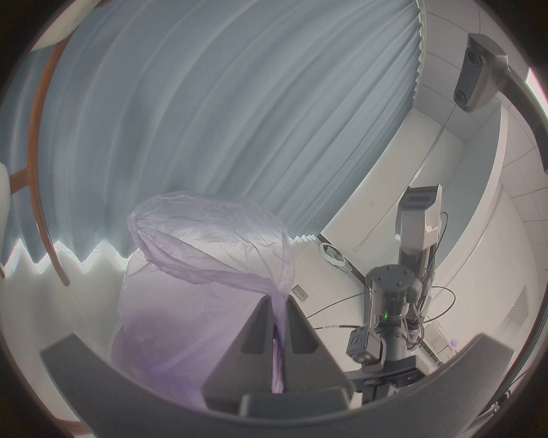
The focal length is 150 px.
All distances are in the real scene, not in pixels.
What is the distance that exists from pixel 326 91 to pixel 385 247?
2.054m

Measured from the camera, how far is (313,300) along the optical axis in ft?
3.206

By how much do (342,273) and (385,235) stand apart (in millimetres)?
834

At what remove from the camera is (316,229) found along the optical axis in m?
1.944

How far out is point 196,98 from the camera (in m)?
0.327

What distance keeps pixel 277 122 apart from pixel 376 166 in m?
1.847

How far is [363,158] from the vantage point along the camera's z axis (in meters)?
1.289

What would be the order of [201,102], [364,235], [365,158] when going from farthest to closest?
[364,235], [365,158], [201,102]

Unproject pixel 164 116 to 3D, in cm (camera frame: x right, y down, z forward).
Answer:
(-30.5, -28.8, 30.1)

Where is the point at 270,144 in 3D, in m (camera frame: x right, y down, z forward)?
(-0.015, -0.316, 0.584)

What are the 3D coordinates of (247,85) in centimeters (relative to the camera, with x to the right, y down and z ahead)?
(-8.6, -43.3, 37.3)

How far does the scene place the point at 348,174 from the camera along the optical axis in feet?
4.274

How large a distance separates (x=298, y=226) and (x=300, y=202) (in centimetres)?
38.8

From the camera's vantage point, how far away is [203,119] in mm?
387

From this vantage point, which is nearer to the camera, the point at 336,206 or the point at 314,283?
the point at 314,283

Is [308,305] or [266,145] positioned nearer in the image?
[266,145]

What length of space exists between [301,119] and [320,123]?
0.127 meters

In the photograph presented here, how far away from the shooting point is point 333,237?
83.42 inches

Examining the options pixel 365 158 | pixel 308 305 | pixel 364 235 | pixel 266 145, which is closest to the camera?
pixel 266 145

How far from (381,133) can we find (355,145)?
0.576m

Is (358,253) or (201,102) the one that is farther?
(358,253)

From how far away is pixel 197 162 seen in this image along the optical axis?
486 millimetres

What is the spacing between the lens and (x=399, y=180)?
157.4 centimetres
